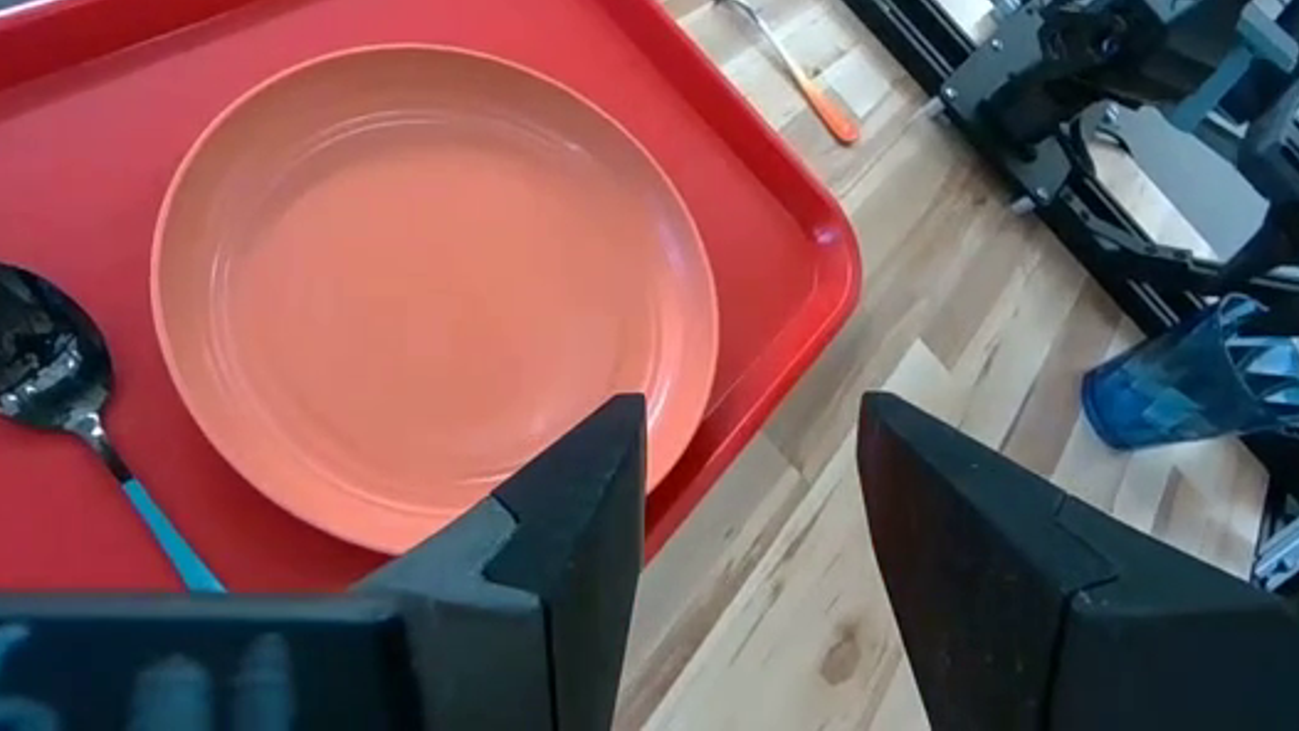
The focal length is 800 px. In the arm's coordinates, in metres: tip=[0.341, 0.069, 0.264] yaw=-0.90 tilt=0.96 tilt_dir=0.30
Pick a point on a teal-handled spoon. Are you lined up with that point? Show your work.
Teal-handled spoon: at (43, 371)
Spot straight below the gripper: (406, 641)
Gap right in the picture ~ -0.146 m
Gap up in the picture ~ 0.080 m
Picture right, in the arm's axes = (cos(yaw), sin(yaw)) = (cos(-0.90), sin(-0.90)) = (0.622, -0.783)
Picture up, in the arm's axes = (-sin(yaw), cos(yaw)) = (0.783, 0.622)
Move = gap right * picture right + gap up * picture up = -0.146 * (0.622, -0.783) + 0.080 * (0.783, 0.622) = (-0.028, 0.164) m
Goal = tip + move = (0.341, 0.069) + (-0.028, 0.164) = (0.313, 0.233) m
Length of the move = sqrt((-0.028)**2 + 0.164**2) = 0.166 m
Lined up (within 0.02 m)? 0.166 >= 0.02, so no
